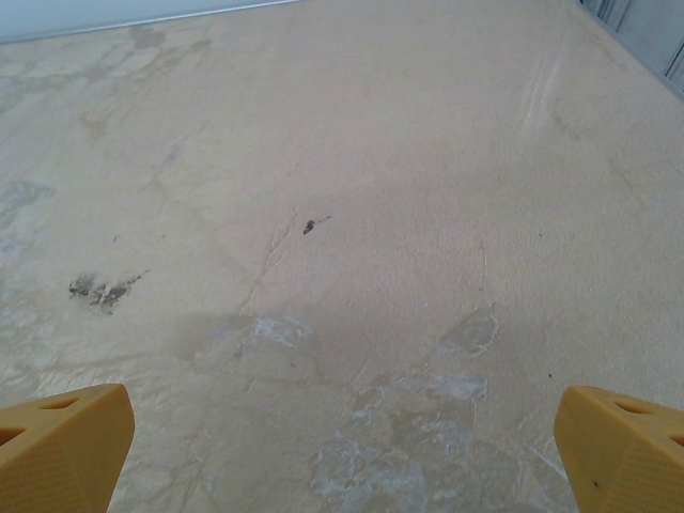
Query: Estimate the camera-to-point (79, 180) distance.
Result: 237 millimeters
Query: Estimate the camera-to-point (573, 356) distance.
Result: 155 millimeters
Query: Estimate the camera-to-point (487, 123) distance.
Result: 238 millimeters
